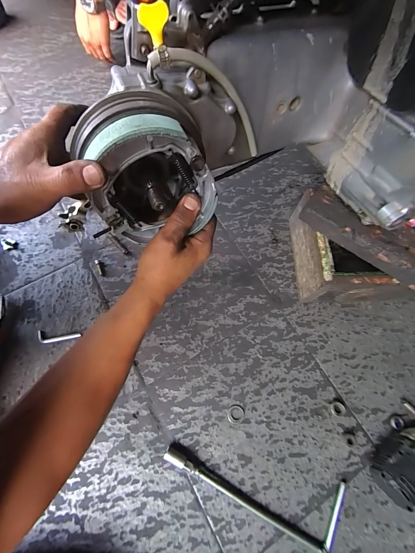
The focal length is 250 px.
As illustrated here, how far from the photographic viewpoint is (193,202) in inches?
10.39

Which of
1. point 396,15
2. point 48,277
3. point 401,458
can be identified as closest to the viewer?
point 396,15

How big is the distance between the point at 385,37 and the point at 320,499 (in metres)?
0.617

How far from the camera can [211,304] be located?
19.96 inches

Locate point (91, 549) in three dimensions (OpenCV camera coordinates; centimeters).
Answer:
(-17.2, 40.6, 36.9)

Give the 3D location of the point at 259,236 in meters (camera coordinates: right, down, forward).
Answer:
(0.118, -0.091, 0.563)

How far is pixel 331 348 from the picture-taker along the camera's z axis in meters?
0.485

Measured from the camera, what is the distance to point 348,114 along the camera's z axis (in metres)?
0.332

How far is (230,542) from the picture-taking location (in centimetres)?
38.1

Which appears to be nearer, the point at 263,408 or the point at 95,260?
the point at 263,408

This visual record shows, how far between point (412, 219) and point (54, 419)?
44.3 centimetres

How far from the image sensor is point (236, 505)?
0.394 m

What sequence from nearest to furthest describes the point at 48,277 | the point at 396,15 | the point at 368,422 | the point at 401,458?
1. the point at 396,15
2. the point at 401,458
3. the point at 368,422
4. the point at 48,277

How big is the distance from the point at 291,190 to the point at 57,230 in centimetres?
55.2

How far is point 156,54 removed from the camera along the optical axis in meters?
0.213

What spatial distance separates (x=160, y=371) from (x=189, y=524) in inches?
9.08

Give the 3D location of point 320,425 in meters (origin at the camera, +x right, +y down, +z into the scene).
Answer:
(0.199, 0.265, 0.440)

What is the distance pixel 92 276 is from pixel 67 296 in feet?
0.206

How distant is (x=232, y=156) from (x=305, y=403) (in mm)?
438

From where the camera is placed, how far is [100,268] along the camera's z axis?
526mm

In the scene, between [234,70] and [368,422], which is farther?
[368,422]

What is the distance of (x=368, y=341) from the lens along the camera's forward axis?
0.490m
